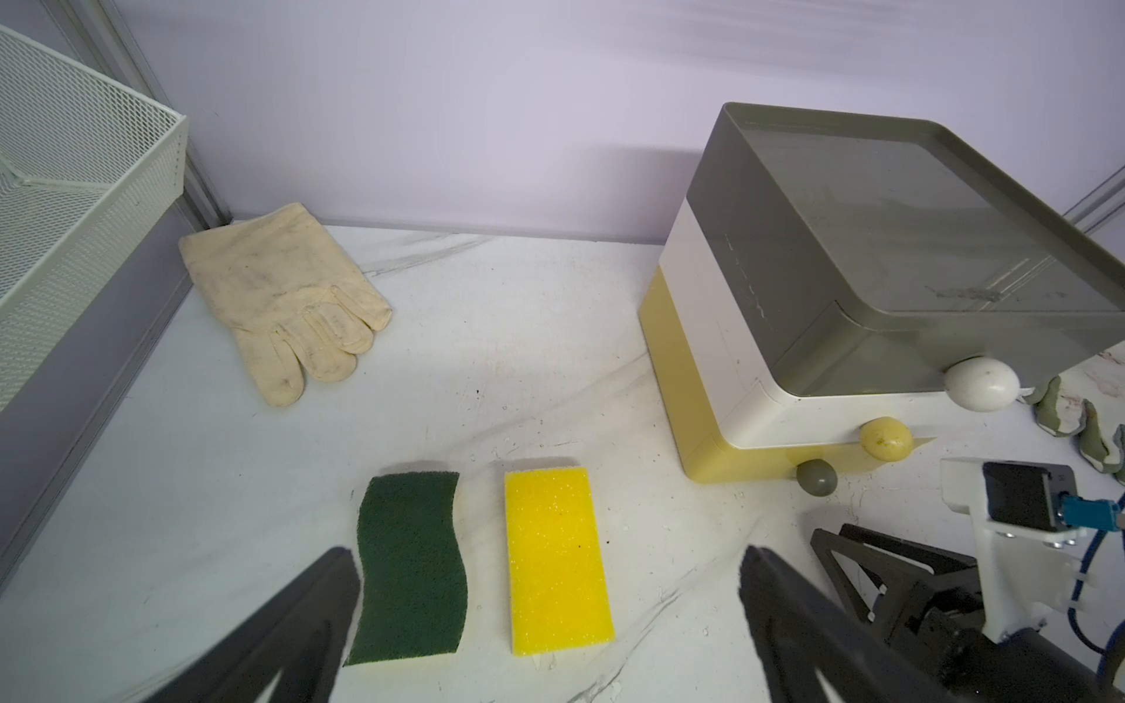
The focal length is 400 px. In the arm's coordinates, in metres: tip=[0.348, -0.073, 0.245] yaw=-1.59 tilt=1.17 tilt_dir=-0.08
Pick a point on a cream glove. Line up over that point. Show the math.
Cream glove: pixel (283, 286)
Going straight down, the gripper lands at: (513, 652)
Gap right in the picture ≈ -0.257 m
Gap up in the picture ≈ 0.287 m
Picture right, in the arm's axes = (cos(yaw), sin(yaw)) = (cos(-1.59), sin(-1.59)) = (-0.019, -1.000)
Picture up, in the arm's axes = (-sin(yaw), cos(yaw)) = (1.000, -0.019)
Move = gap right × picture right + gap up × picture up = -0.257 × (-0.019, -1.000) + 0.287 × (1.000, -0.019) = (0.292, 0.252) m
Goal = tip + move = (0.348, -0.073) + (0.292, 0.252) = (0.640, 0.179) m
Distance to move = √(0.292² + 0.252²) = 0.386 m
Lined up to begin with (within 0.02 m)? 0.386 ≥ 0.02, so no
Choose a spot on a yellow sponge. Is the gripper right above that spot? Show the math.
Yellow sponge: pixel (560, 599)
Going straight down, the gripper lands at: (513, 652)
Gap right in the picture ≈ 0.030 m
Gap up in the picture ≈ 0.028 m
Picture right, in the arm's axes = (cos(yaw), sin(yaw)) = (cos(-1.59), sin(-1.59)) = (-0.019, -1.000)
Picture up, in the arm's axes = (-sin(yaw), cos(yaw)) = (1.000, -0.019)
Move = gap right × picture right + gap up × picture up = 0.030 × (-0.019, -1.000) + 0.028 × (1.000, -0.019) = (0.027, -0.031) m
Goal = tip + move = (0.348, -0.073) + (0.027, -0.031) = (0.375, -0.104) m
Distance to move = √(0.027² + (-0.031)²) = 0.041 m
Lined up (within 0.02 m)? 0.041 ≥ 0.02, so no
